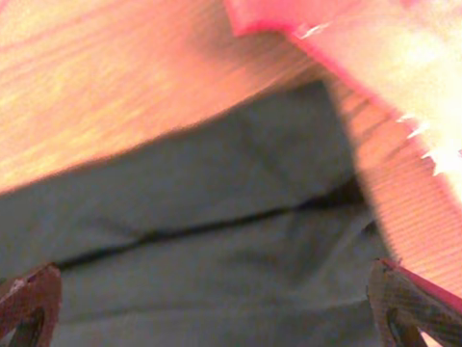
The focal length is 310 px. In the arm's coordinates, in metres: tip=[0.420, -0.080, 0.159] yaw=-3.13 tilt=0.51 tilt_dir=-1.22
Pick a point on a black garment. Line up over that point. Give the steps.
Black garment: pixel (209, 237)
Where the gripper would land: (249, 224)
Offset right in the image ≈ -0.034 m
Offset up in the image ≈ -0.012 m
Image right, in the arm's axes = (cos(yaw), sin(yaw)) = (cos(-3.13), sin(-3.13)) = (-1.000, -0.012)
Image up, in the arm's axes = (-sin(yaw), cos(yaw)) = (0.012, -1.000)
Move = offset right * image right + offset up * image up = -0.034 * (-1.000, -0.012) + (-0.012) * (0.012, -1.000) = (0.034, 0.012) m
Target = tip + move = (0.420, -0.080) + (0.034, 0.012) = (0.454, -0.068) m
Distance to move = sqrt(0.034^2 + 0.012^2) = 0.036 m
Already lined up (within 0.02 m)? 0.036 >= 0.02, so no
